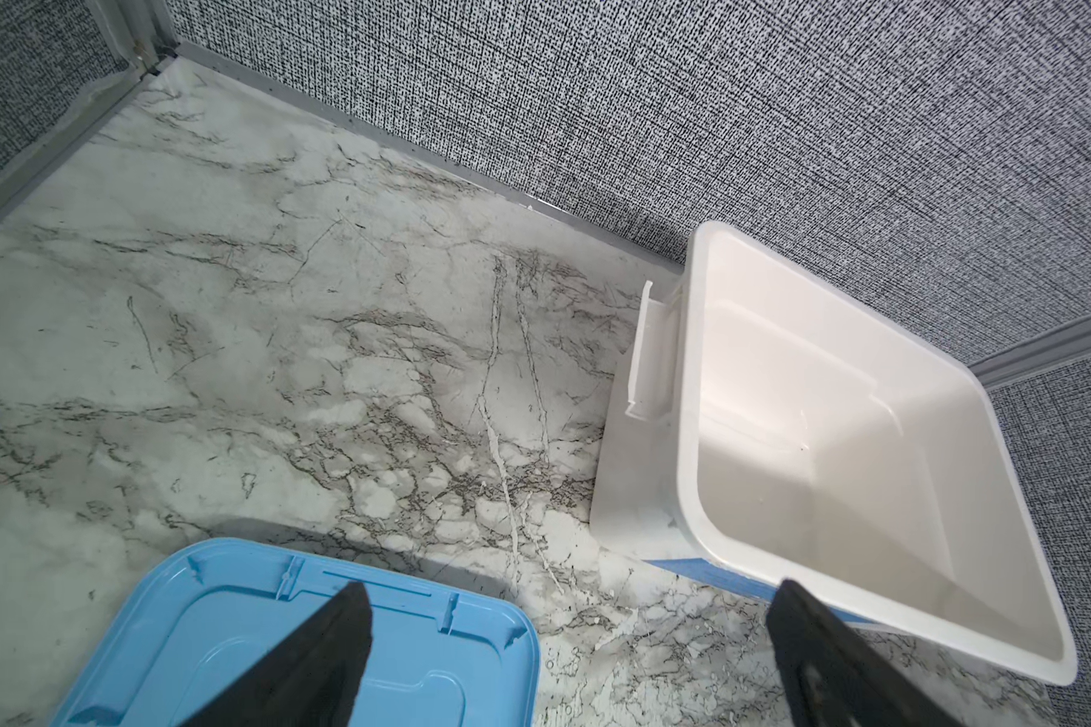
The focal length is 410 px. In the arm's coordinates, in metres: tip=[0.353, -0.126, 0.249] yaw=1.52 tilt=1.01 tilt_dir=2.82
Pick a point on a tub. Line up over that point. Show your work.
Tub: pixel (686, 390)
Spot straight below the gripper: (433, 607)
Offset right in the picture ≈ 0.104 m
Offset up in the picture ≈ 0.101 m
Picture right, in the arm's axes = (cos(yaw), sin(yaw)) = (cos(1.52), sin(1.52)) = (0.051, 0.999)
Picture up, in the arm's axes = (-sin(yaw), cos(yaw)) = (-0.999, 0.051)
Move = offset right × picture right + offset up × picture up = 0.104 × (0.051, 0.999) + 0.101 × (-0.999, 0.051) = (-0.096, 0.109) m
New position = tip + move = (0.353, -0.126) + (-0.096, 0.109) = (0.257, -0.017) m
Distance to move = √((-0.096)² + 0.109²) = 0.145 m
Lined up to begin with (within 0.02 m)? 0.145 ≥ 0.02, so no
